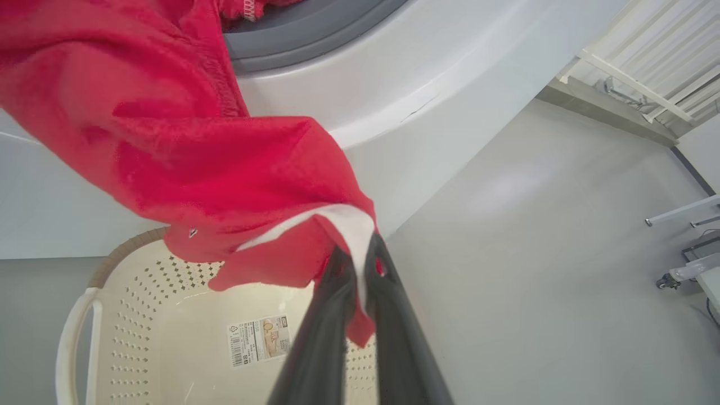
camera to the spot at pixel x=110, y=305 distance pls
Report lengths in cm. 25.2 cm
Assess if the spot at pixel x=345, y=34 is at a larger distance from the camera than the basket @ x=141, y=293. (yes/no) no
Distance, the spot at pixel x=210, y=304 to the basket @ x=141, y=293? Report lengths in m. 0.091 m
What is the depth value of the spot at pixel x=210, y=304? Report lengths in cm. 36.6 cm
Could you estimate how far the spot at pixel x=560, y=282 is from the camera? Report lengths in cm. 65.1 cm
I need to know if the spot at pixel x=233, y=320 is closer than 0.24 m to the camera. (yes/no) no
